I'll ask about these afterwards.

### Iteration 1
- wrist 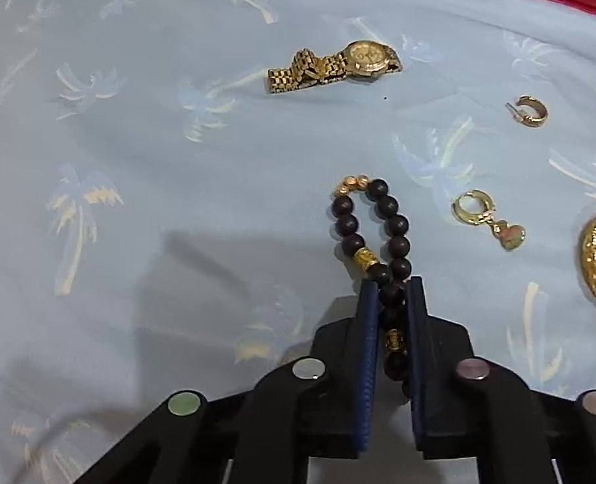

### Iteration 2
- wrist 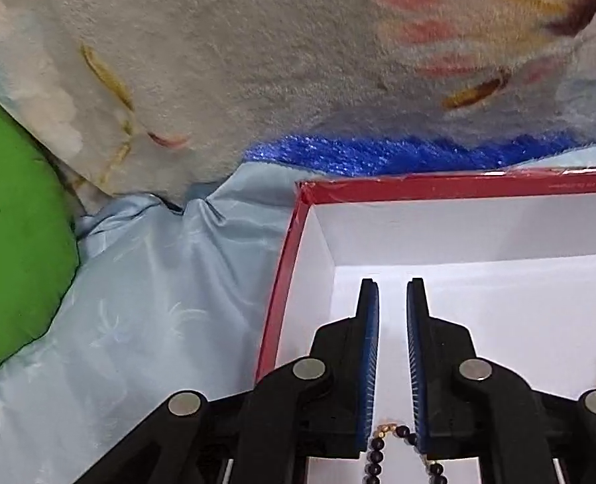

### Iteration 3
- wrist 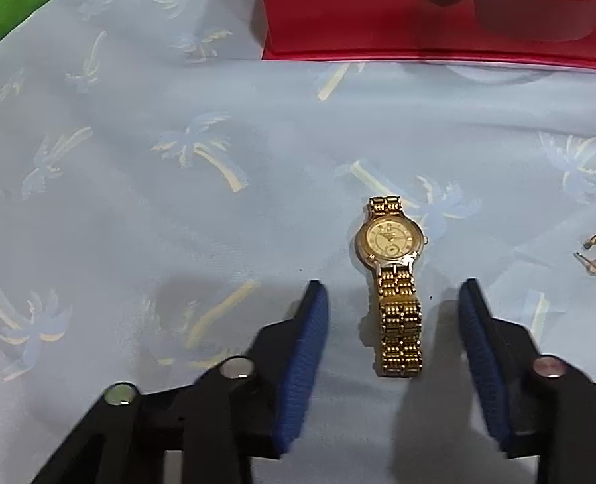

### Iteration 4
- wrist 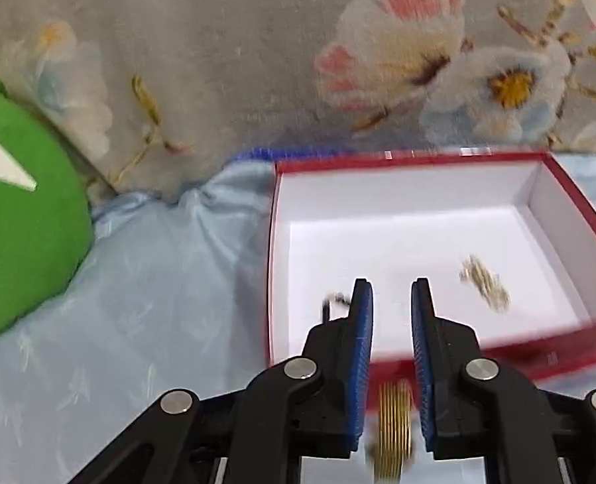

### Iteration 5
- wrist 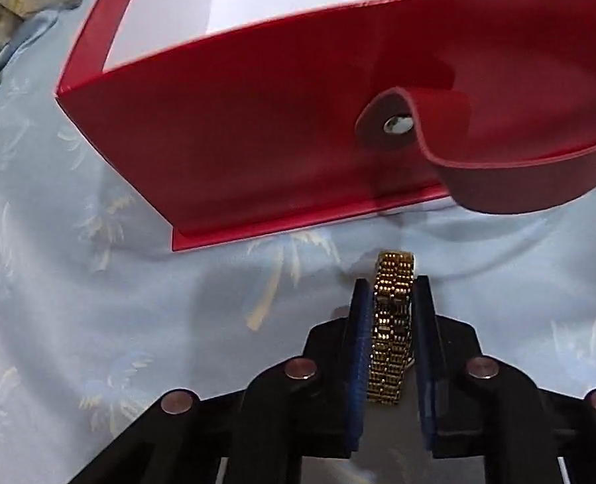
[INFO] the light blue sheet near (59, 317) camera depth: 6.6in.
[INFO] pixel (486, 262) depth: 5.3in.
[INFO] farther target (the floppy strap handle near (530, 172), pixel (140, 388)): Pixel (140, 388).
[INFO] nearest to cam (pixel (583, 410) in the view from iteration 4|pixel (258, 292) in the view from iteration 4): Pixel (583, 410) in the view from iteration 4.
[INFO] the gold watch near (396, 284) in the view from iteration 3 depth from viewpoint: 4.9in.
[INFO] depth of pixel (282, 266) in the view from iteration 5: 6.0in.
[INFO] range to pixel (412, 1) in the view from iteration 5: 3.1in.
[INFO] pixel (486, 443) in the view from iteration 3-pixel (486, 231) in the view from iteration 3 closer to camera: Pixel (486, 443) in the view from iteration 3.
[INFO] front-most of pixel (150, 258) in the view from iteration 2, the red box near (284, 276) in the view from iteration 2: The red box near (284, 276) in the view from iteration 2.
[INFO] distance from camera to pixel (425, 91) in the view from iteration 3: 7.1in.
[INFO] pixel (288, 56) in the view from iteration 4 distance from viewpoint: 17.2in.
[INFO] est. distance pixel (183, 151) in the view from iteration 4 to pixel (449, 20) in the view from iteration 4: 14.7in.
